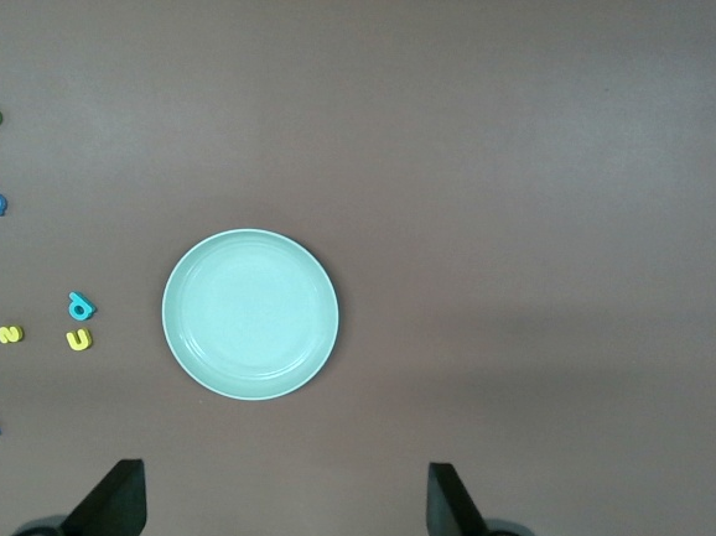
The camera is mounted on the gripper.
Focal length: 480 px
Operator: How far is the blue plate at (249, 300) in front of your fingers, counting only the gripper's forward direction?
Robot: 39.6cm
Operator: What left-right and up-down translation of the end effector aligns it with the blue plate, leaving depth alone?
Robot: left 7.0cm, up 1.3cm
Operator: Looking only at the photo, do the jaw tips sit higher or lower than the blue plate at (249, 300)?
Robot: lower
